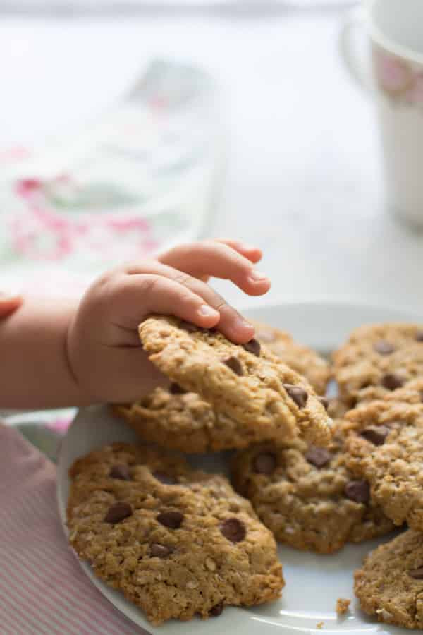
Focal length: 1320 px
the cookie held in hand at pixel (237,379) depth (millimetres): 442
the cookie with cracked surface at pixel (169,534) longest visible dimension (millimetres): 89
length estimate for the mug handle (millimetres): 43
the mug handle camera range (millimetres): 694
